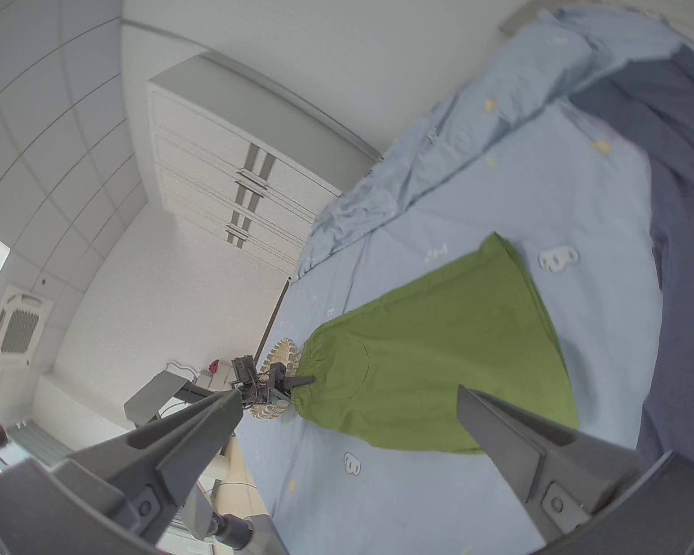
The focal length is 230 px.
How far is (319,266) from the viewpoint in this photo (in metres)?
1.14

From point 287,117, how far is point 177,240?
3037 mm

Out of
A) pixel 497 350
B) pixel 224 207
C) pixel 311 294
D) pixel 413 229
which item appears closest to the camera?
pixel 497 350

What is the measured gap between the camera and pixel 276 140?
1264mm

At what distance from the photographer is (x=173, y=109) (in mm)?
1070

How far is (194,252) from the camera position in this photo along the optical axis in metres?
3.31

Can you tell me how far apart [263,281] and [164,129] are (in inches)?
108.15

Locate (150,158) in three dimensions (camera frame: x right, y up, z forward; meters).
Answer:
(-2.448, 1.490, 2.156)

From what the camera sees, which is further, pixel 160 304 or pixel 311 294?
pixel 160 304

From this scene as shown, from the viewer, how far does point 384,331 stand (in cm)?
41.4

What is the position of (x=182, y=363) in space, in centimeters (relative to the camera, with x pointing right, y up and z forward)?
(-246.0, -127.8, 289.6)

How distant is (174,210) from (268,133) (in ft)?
5.55

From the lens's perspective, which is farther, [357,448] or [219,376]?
[219,376]

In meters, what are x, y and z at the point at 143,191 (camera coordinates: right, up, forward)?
(-3.308, 1.410, 2.872)

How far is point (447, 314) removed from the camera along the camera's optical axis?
0.33 meters

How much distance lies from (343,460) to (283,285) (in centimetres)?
361.7

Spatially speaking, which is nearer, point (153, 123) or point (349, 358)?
point (349, 358)

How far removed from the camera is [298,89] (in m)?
1.32

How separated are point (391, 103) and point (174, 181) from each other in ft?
6.30

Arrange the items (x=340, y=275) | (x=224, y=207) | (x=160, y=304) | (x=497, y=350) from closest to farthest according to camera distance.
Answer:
(x=497, y=350), (x=340, y=275), (x=224, y=207), (x=160, y=304)

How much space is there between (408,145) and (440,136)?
161 mm

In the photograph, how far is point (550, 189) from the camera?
10.19 inches

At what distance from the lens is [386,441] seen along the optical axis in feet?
0.85
